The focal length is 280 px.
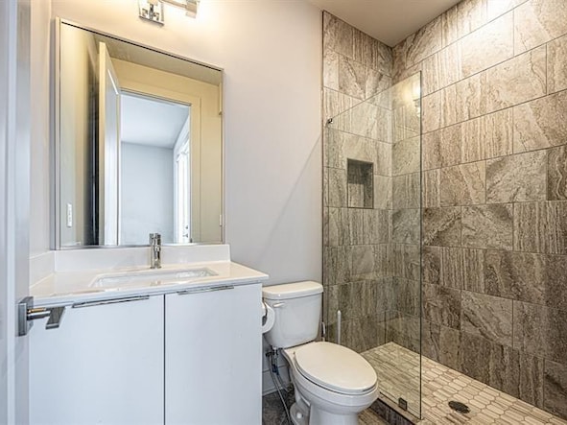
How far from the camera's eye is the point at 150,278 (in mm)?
1382

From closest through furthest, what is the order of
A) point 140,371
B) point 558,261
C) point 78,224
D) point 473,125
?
1. point 140,371
2. point 78,224
3. point 558,261
4. point 473,125

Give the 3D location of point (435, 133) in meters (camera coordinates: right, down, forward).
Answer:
(1.20, -0.63, 2.25)

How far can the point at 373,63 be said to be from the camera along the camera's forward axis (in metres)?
2.43

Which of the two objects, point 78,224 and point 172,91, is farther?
point 172,91

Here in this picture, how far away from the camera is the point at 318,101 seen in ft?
6.99

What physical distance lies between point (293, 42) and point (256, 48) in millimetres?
315

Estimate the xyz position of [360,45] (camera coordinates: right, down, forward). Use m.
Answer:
(0.63, -1.38, 2.32)

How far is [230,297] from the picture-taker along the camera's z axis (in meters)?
1.24

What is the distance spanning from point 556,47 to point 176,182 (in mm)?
2315

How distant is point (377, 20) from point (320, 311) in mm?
2238

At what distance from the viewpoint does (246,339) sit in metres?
1.28

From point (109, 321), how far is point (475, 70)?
2.62m

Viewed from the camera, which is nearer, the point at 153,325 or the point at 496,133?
the point at 153,325

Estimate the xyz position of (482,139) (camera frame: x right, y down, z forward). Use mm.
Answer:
(1369, -503, 1958)

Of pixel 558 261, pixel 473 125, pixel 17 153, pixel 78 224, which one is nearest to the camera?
pixel 17 153

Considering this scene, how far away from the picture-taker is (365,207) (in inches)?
83.7

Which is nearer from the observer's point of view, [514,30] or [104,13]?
[104,13]

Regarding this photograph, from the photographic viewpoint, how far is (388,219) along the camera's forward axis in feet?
6.77

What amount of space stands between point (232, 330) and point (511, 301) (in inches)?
69.2

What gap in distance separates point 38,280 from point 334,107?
205cm

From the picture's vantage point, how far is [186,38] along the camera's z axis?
5.33ft

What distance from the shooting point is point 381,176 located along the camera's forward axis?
2117mm
